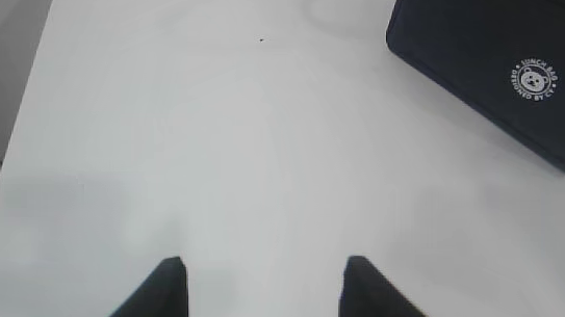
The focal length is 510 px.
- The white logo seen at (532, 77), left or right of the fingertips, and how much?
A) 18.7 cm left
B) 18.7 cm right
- B
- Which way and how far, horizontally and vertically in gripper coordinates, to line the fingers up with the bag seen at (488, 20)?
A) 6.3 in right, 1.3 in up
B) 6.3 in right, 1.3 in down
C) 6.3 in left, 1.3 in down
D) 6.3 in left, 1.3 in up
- A
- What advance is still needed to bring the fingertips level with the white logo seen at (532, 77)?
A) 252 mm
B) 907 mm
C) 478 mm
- A
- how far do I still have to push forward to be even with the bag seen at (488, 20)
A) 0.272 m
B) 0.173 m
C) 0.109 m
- A
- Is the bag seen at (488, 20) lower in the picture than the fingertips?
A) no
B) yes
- A
